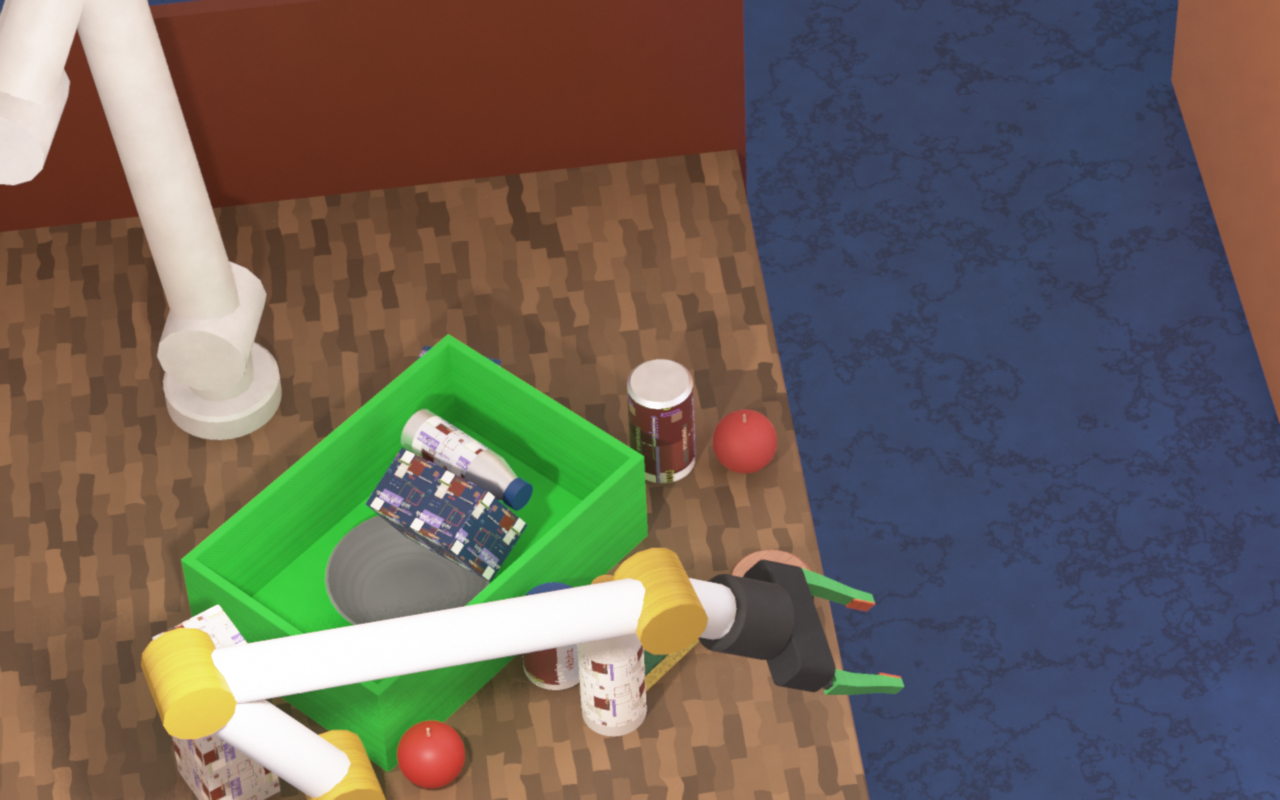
3D dist the can at pixel (662, 419) to the spot at pixel (463, 353) ... 0.7 ft
the spot at pixel (595, 654) depth from viewpoint ... 12.1 ft
the bottle at pixel (612, 682) camera depth ... 12.2 ft
distance camera to the can at pixel (662, 419) ... 12.8 ft
the box at pixel (446, 514) camera depth ... 12.5 ft
the spot at pixel (360, 597) depth from viewpoint ... 12.8 ft
